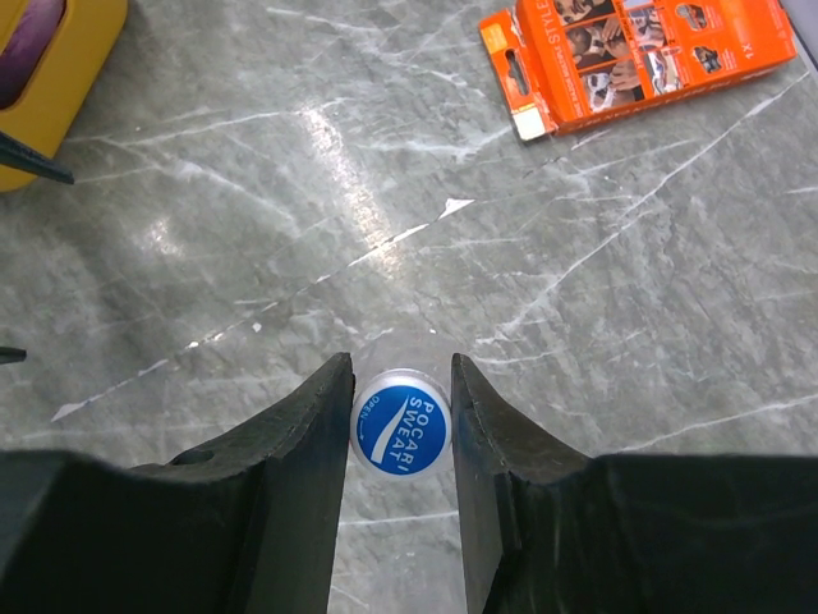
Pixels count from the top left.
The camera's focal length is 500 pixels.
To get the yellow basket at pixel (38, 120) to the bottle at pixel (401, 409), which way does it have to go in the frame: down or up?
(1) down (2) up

(1) down

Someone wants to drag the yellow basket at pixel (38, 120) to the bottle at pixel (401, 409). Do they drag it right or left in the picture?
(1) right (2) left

(1) right

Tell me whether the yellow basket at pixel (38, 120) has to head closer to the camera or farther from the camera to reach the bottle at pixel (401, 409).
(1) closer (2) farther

(1) closer

